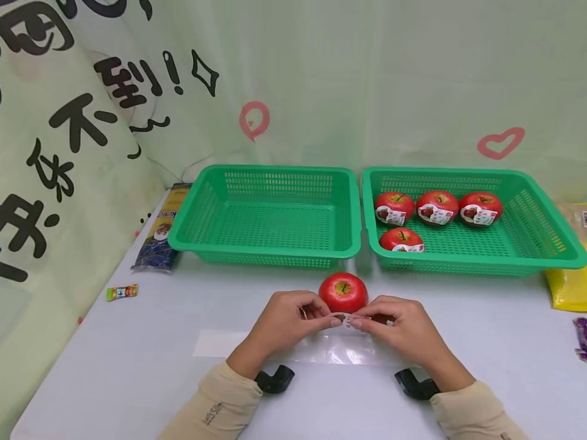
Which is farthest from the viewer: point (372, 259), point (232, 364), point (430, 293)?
point (372, 259)

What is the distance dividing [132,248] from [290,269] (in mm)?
351

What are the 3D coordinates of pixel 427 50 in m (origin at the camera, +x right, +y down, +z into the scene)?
(0.225, -0.316, 0.502)

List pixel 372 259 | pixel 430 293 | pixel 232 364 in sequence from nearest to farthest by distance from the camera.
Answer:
pixel 232 364
pixel 430 293
pixel 372 259

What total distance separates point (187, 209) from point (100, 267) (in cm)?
21.2

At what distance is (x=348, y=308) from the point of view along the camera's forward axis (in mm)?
482

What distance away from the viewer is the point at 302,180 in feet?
2.277

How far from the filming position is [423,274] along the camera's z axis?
582 millimetres

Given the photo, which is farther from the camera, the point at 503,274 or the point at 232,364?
the point at 503,274

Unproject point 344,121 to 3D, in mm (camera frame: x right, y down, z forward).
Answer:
(100, -216, 588)

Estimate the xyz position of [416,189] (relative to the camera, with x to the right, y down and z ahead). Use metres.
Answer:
(0.278, -0.076, 0.678)

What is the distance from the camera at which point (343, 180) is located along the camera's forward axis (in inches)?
25.90

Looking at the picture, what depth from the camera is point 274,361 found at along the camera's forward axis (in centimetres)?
46.2

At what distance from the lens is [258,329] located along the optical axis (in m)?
0.432

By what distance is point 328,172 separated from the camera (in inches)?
25.69

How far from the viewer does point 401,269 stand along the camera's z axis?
1.912 feet

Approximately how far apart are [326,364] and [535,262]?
0.409 m

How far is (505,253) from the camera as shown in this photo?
0.609 meters

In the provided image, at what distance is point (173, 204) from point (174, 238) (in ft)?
0.648

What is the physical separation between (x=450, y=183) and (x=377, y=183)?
0.517 feet

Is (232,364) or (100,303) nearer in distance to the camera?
(232,364)

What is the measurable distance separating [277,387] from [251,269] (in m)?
0.245
